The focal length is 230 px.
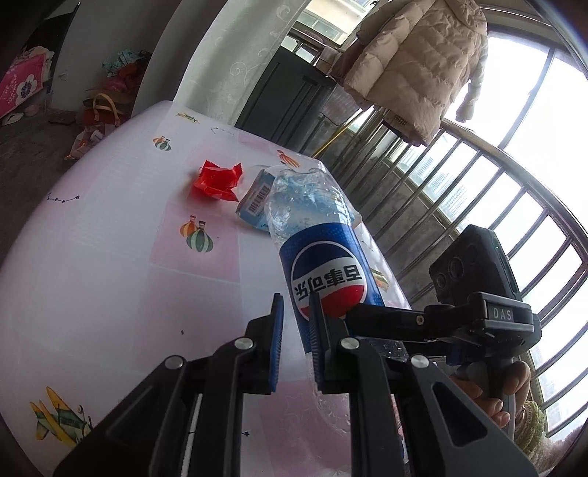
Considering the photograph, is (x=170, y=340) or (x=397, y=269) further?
(x=397, y=269)

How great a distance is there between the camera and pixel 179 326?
0.529 ft

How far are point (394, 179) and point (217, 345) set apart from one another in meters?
1.405

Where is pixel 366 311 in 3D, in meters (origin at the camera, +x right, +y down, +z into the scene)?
(0.041, 0.036, 0.117)

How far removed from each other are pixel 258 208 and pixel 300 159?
457mm

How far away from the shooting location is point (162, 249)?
0.657 feet

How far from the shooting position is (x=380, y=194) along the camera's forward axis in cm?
136.1

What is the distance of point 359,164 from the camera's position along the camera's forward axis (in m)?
1.599

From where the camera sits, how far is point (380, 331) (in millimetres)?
114

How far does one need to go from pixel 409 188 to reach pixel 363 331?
1.281m

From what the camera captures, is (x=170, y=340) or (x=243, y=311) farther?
(x=243, y=311)

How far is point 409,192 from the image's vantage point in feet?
3.770

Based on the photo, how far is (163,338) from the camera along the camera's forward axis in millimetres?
146

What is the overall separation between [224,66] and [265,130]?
391 millimetres

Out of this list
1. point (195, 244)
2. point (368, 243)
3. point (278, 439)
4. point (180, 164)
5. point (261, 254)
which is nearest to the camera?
point (278, 439)

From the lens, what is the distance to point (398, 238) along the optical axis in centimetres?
116.2

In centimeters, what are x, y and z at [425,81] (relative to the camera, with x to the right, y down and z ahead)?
(53.5, -67.3, 61.7)

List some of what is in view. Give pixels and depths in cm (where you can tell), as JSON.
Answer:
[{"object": "balcony railing", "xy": [459, 184], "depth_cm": 85.4}, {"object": "hanging coat", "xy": [415, 62]}, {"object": "red wrapper", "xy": [217, 182]}, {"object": "table", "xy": [110, 257], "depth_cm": 15.7}]
